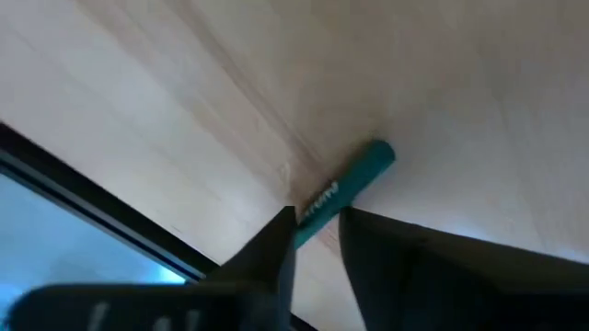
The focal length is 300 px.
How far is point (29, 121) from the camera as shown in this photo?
100 mm

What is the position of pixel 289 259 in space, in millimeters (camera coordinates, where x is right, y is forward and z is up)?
(-1, 73, -23)

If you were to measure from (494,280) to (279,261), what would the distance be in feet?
0.13

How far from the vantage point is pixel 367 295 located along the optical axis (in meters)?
0.08

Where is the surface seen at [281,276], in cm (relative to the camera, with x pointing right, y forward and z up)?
(-0.3, 6.0, -2.3)

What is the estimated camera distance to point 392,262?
2.66 inches

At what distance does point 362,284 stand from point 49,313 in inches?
2.89

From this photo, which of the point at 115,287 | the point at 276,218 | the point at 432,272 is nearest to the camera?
the point at 115,287

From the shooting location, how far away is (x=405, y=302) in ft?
0.20

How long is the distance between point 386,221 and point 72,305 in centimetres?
7.2

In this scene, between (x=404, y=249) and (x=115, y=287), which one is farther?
(x=404, y=249)

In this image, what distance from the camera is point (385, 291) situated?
0.07 meters

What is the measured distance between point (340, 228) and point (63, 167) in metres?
0.11

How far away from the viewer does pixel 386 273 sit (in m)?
0.07

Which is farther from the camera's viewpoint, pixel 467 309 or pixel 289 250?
pixel 289 250

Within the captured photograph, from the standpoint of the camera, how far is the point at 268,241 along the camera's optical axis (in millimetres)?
73

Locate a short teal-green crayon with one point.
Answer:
[348, 181]

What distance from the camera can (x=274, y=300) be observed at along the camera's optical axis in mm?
53
